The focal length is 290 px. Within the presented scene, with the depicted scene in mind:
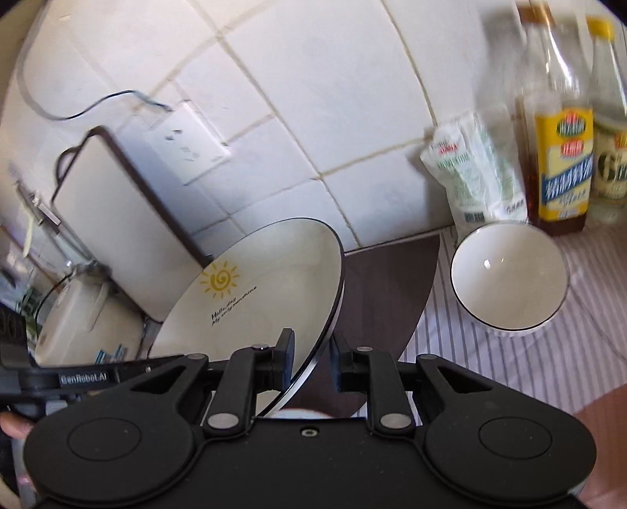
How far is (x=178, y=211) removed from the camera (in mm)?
407

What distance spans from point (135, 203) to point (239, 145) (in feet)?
0.579

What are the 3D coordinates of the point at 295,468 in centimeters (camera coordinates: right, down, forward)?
(-0.3, 3.6, 4.5)

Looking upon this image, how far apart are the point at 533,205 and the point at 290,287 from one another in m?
0.291

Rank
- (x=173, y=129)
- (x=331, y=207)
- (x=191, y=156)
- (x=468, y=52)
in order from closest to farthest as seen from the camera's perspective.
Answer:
(x=468, y=52) → (x=173, y=129) → (x=191, y=156) → (x=331, y=207)

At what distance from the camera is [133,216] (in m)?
0.371

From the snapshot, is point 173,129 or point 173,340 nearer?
point 173,340

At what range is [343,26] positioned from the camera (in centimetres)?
19.6

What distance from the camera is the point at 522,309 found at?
22.5 cm

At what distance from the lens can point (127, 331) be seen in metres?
0.548

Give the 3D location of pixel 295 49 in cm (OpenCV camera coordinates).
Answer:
(-1.3, -21.0, 22.1)

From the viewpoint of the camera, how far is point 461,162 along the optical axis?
0.259 metres

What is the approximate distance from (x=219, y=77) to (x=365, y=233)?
0.277 meters

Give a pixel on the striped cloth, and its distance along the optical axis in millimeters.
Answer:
(529,360), 208 millimeters

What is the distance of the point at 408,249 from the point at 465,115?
0.189 meters

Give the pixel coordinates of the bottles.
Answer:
[564,157]

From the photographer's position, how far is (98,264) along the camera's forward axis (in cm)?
45.9

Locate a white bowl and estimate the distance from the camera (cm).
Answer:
[510, 274], 24.4 cm

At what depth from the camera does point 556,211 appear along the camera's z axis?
0.229 metres

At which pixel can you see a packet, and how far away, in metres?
(478,172), 0.259 metres

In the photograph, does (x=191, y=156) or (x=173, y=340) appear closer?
(x=173, y=340)
